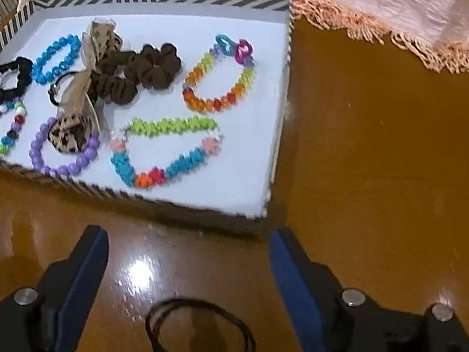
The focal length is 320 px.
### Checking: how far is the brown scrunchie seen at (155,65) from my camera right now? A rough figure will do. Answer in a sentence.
The scene depth at the brown scrunchie seen at (155,65) is 0.28 metres.

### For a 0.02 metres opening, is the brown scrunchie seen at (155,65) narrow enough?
no

